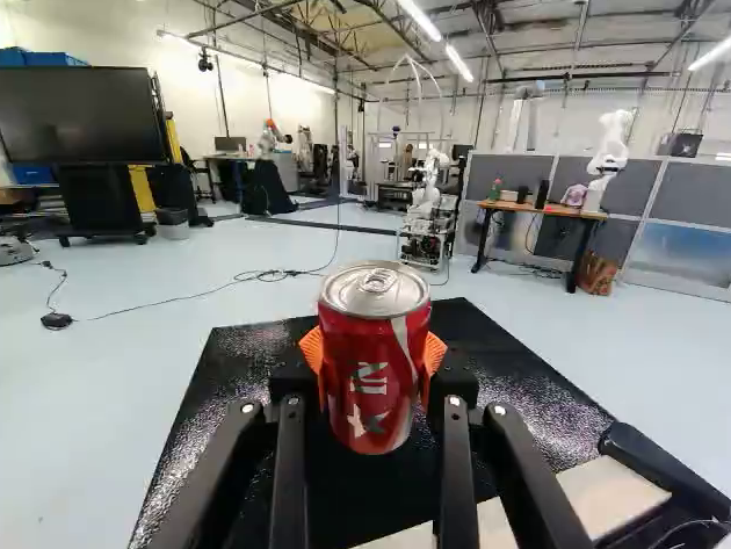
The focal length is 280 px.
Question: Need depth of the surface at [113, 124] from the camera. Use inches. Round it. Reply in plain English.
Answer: Along the camera's viewing axis, the surface at [113, 124] is 111 inches out.

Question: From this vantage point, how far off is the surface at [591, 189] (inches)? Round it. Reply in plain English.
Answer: Looking through the camera, the surface at [591, 189] is about 89 inches away.

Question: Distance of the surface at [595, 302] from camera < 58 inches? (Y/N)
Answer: N

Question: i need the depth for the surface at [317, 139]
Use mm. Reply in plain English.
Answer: From the viewpoint of this photo, the surface at [317, 139] is 8160 millimeters away.

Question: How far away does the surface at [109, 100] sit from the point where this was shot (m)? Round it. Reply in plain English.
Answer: The surface at [109, 100] is at a depth of 2.78 meters.

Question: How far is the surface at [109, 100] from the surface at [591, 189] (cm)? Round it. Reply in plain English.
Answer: The real-world distance between the surface at [109, 100] and the surface at [591, 189] is approximately 451 centimeters.

